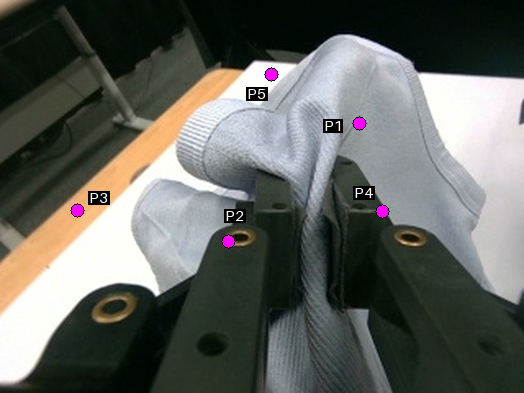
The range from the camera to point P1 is 12.3 cm.
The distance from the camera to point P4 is 8.1 cm.
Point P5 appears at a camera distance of 51.4 cm.
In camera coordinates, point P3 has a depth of 45.7 cm.
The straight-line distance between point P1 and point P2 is 7.2 cm.
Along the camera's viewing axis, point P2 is 7.5 cm out.
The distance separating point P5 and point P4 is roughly 46.9 cm.
